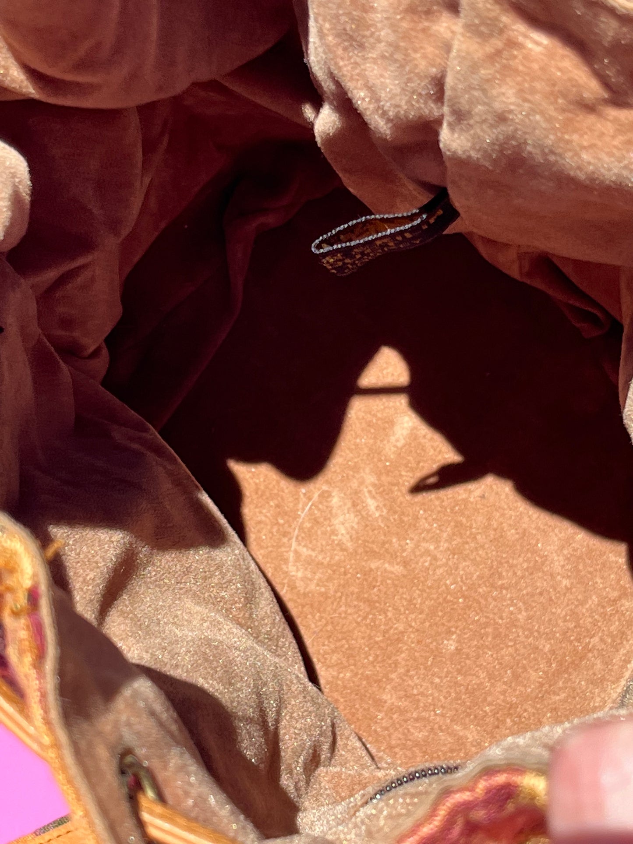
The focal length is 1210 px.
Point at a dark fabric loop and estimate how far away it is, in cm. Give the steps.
Location: (383, 234)
Opposite edges: (317, 256), (456, 209)
Size in pixels = sqrt((456 - 317)^2 + (256 - 209)^2) = 147 px
Actual size: about 5.0 cm
Distance from the camera = focal length * actual size / size in pixels = 1210 * 5.0 / 147 = 41.2 cm
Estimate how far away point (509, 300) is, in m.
0.517
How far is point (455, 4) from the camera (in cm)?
34.0
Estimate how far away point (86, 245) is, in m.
0.438
